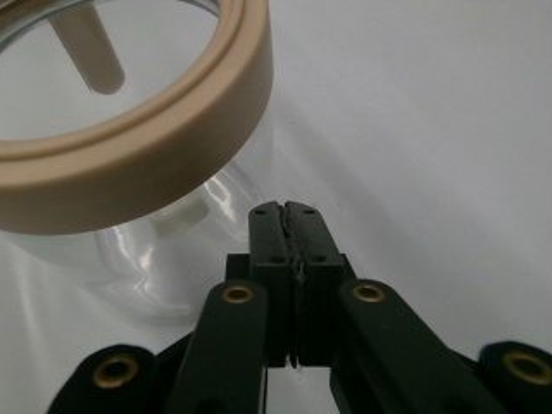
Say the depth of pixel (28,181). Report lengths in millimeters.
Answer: The z-distance from the camera to pixel (28,181) is 62 millimeters.
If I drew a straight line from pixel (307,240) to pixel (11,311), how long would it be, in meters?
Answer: Pixel (307,240) and pixel (11,311) sit about 0.124 meters from each other.
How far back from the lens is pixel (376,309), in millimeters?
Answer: The depth of pixel (376,309) is 66 millimeters.
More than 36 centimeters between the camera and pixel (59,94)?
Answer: No.
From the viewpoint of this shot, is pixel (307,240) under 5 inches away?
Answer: Yes.
